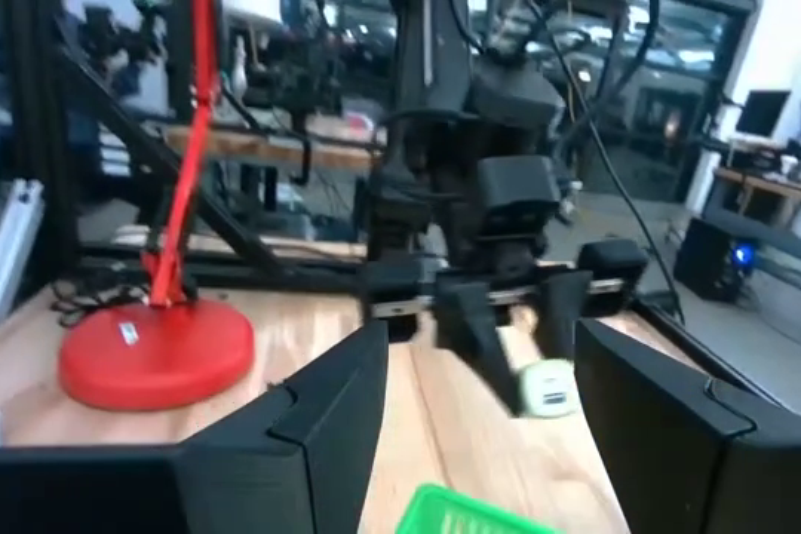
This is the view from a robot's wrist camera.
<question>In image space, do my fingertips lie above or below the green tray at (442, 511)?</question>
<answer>above</answer>
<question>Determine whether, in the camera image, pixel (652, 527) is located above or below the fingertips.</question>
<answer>below</answer>
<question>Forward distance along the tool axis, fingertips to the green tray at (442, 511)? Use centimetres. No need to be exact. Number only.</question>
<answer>10</answer>
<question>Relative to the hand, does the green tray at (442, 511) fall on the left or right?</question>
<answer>left</answer>
